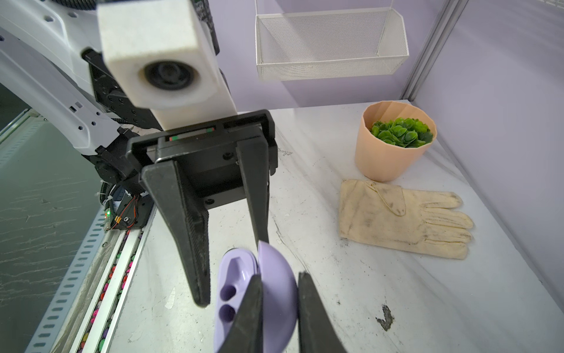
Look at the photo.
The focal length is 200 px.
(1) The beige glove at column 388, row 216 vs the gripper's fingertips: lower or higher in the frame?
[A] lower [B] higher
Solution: B
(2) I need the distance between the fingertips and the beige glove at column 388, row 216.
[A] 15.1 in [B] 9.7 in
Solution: A
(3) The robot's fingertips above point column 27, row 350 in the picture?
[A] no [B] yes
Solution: B
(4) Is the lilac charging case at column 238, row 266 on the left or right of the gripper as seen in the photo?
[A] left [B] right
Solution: A
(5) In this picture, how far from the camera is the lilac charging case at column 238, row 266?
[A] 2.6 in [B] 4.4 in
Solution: B
